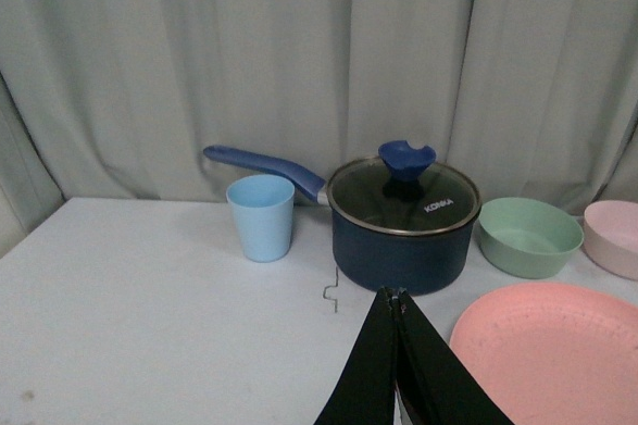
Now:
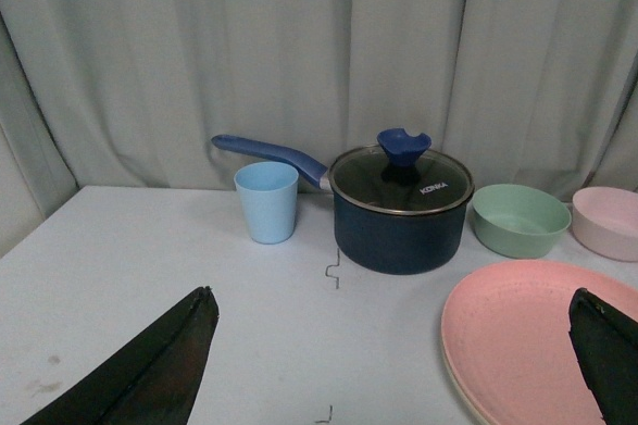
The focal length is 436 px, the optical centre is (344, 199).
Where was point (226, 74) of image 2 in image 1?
[218, 82]
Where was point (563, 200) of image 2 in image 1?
[573, 213]
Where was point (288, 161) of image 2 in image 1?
[284, 174]
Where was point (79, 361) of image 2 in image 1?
[55, 397]
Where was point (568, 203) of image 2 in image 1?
[579, 217]
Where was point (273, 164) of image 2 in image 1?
[268, 178]
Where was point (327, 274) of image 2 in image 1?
[325, 296]
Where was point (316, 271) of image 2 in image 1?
[313, 292]
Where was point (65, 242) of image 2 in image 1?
[47, 260]
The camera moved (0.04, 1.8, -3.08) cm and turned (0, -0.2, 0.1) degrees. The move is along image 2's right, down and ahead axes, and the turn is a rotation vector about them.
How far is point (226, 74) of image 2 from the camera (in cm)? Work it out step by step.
Match in image 1: (218, 82)
Lens distortion: small
Without the rotation = (218, 82) rotated by (0, 0.2, -0.1) degrees = (219, 82)
Disparity in y = 82 - 74 = 8 px, too small to triangulate
Depth by eye ≈ 53.7 cm
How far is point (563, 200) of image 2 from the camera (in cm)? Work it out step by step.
Match in image 1: (573, 213)
Lens distortion: small
Without the rotation = (573, 213) rotated by (0, 0.2, -0.1) degrees = (575, 213)
Disparity in y = 213 - 200 = 13 px
Pixels from centre = 213 - 199 = 14 px
Depth = (focal length * move down - pixels from centre * move ahead) / disparity = (436 * 1.8 - 14 * (-3.08)) / 13 = (784.8 - (-43.12)) / 13 = 827.92 / 13 = 63.7 cm
